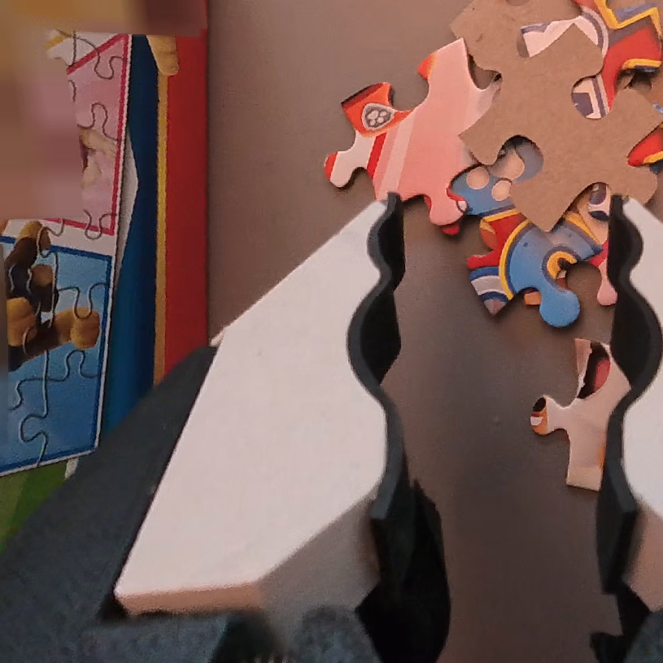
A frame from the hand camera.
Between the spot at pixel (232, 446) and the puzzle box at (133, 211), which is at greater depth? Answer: puzzle box at (133, 211)
